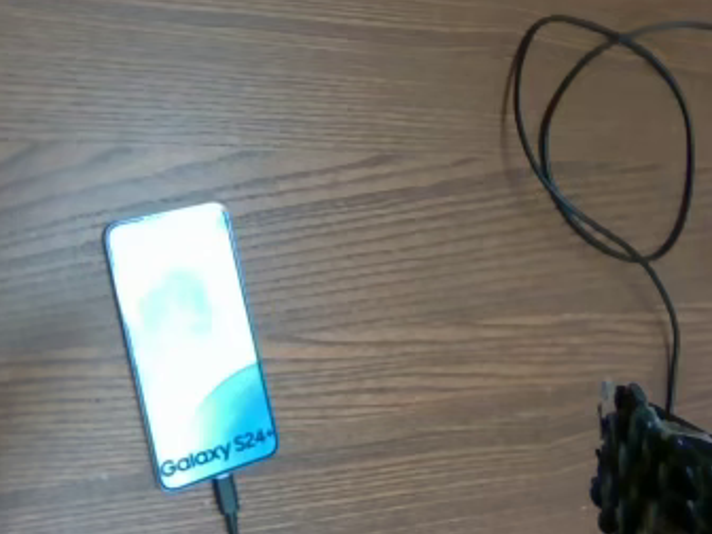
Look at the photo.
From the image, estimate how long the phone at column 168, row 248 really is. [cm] about 15.6 cm
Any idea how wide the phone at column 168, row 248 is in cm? about 7.6 cm
